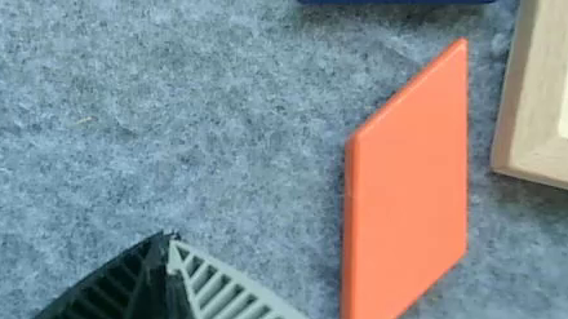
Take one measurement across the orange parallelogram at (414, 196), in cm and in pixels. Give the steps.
Real size ≈ 2.6 cm
Endpoints: (345, 195), (468, 198)
Size in the image = √((468 - 345)² + (198 - 195)²) = 123 px
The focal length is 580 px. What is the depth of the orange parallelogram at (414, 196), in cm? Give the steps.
Distance from the camera = focal length · real size / size in the image = 580 · 2.6 / 123 = 12.3 cm
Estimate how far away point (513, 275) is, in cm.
13.4
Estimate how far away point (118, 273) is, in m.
0.116
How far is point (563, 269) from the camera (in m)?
0.134
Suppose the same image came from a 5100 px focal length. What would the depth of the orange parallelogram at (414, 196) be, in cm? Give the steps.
Distance from the camera = focal length · real size / size in the image = 5100 · 2.6 / 123 = 107.8 cm
